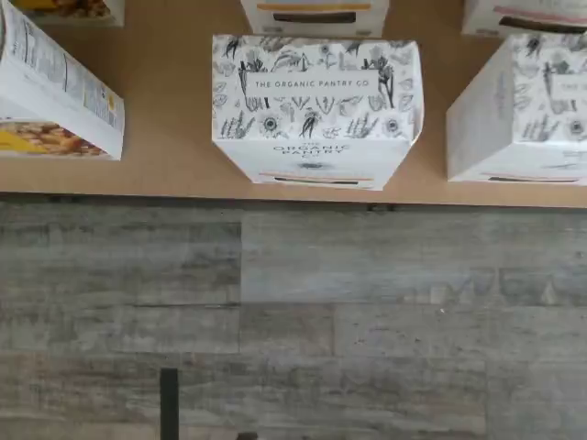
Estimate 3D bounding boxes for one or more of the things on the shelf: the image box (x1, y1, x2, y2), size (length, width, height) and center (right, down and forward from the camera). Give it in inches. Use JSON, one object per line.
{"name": "white food box", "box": [212, 35, 424, 191], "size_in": [4.8, 2.6, 7.5], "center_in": [0.7, -2.6, 16.2]}

